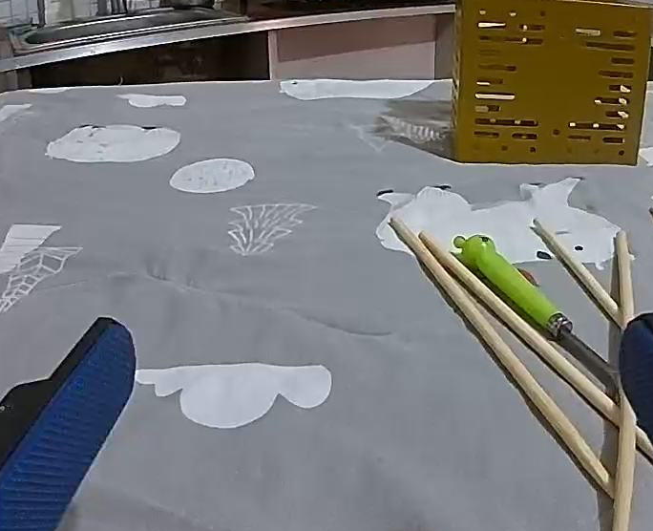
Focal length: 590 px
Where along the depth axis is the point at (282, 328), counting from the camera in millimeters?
266 mm
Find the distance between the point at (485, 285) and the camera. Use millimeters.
291 mm
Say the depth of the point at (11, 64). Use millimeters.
939 mm
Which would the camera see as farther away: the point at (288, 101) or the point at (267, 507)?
the point at (288, 101)
